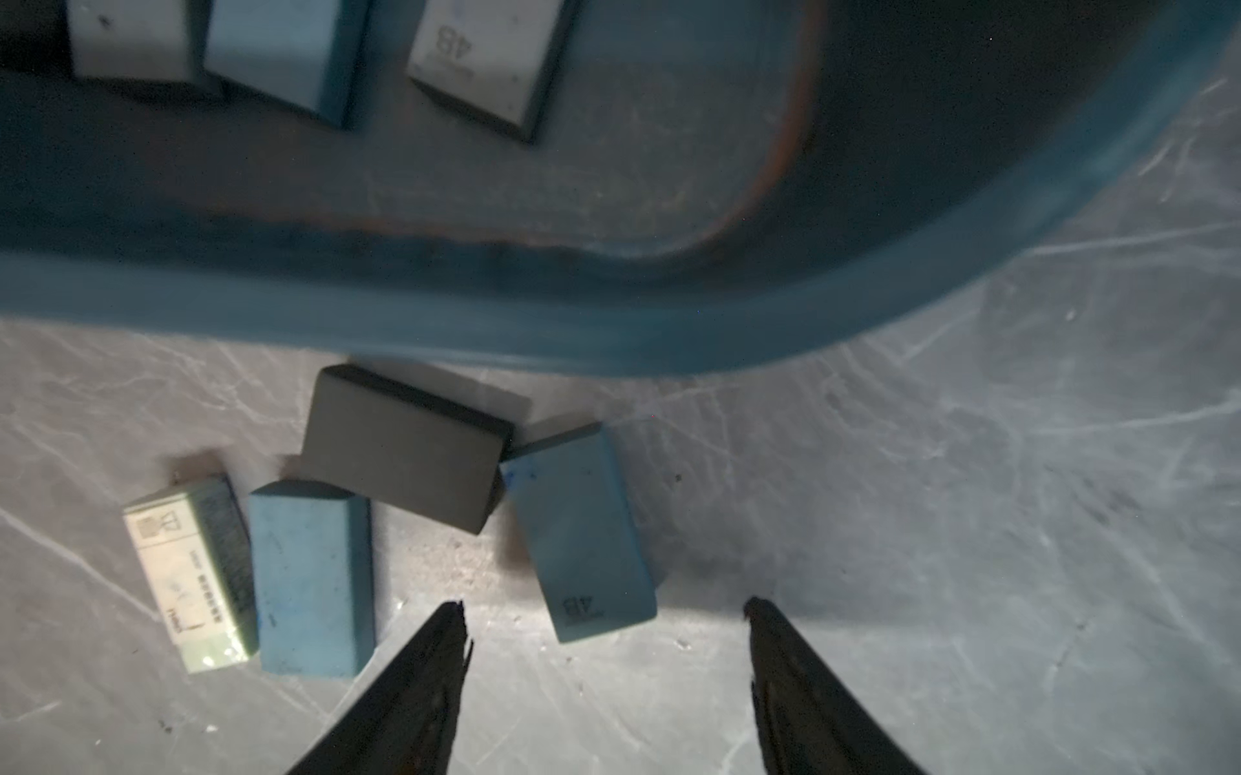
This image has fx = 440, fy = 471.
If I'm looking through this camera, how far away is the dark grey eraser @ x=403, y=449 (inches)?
Approx. 3.9 in.

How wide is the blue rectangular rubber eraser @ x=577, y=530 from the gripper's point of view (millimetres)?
Approx. 25 mm.

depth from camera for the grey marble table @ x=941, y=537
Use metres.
Approx. 0.105 m.

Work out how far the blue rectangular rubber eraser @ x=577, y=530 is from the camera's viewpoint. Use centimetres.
Approx. 9.9 cm.

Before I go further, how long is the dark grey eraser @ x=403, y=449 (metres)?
Approx. 0.046 m.

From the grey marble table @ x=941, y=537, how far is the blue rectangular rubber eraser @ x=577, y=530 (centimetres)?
Approx. 8.8 cm.

